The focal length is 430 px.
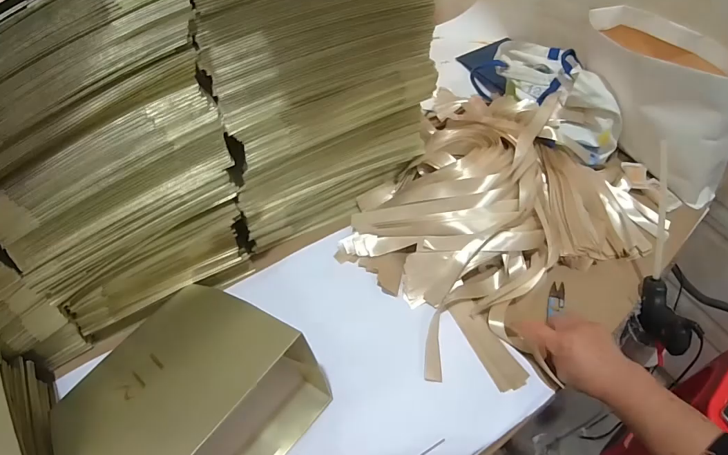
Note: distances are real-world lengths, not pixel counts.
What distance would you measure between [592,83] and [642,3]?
0.950ft

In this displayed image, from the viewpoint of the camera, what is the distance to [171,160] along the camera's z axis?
425 millimetres

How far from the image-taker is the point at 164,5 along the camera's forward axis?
332 mm

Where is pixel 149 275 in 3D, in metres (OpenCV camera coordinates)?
(-0.311, 0.065, 0.557)

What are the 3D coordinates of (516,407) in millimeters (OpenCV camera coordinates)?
(180, 210, 444)

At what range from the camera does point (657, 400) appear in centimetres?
31.8

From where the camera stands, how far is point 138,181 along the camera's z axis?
41.7 centimetres

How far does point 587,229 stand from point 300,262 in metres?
0.457

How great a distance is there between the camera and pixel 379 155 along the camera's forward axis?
2.180ft

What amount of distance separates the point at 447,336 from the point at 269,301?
254 millimetres

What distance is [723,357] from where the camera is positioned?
2.289 feet

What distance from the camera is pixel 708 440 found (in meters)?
0.264

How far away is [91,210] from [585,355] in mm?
561

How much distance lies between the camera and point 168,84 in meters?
0.402

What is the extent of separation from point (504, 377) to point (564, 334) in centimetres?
9.2

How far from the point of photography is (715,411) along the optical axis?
556 mm

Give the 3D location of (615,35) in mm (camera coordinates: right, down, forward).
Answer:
(533, -422, 724)

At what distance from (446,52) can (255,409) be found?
1.072 metres
